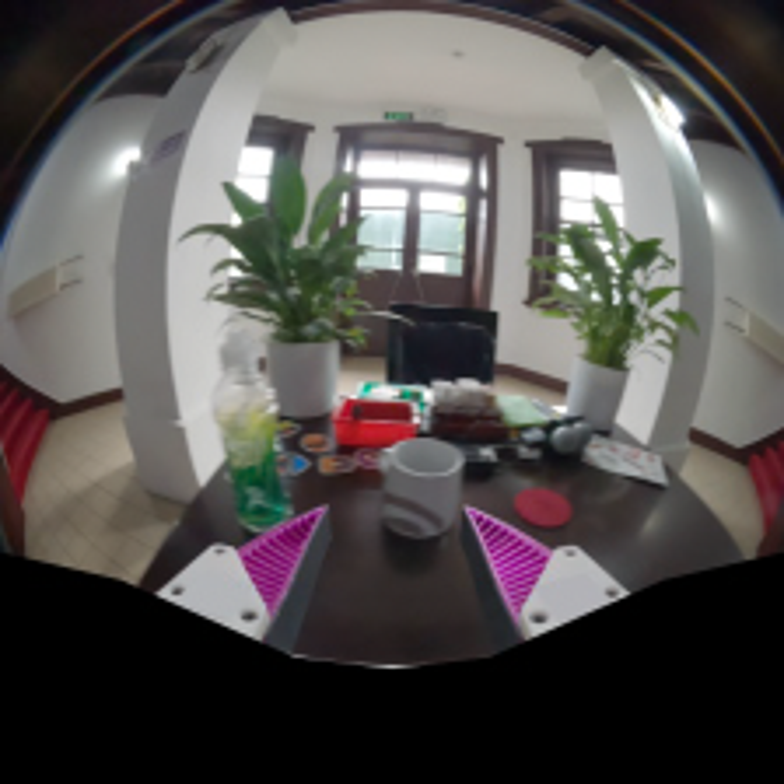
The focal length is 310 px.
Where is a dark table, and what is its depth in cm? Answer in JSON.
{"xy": [386, 596], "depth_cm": 22.6}
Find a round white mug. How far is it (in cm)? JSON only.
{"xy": [425, 484], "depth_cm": 27.3}
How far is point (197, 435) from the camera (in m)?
1.050
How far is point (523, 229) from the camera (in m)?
3.001
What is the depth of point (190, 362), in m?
0.970
